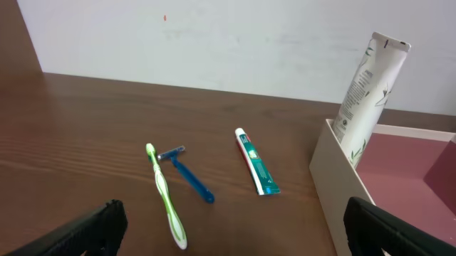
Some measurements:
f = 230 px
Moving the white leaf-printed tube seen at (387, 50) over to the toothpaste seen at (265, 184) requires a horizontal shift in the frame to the left.
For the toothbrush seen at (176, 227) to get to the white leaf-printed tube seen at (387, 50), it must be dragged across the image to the right.
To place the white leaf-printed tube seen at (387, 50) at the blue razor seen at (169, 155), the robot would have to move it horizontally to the left in the image.
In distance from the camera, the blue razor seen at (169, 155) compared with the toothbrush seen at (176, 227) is farther.
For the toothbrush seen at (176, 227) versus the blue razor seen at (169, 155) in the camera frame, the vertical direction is down.
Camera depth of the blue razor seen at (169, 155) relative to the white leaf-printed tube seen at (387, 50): farther.
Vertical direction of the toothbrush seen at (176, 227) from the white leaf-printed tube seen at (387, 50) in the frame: down
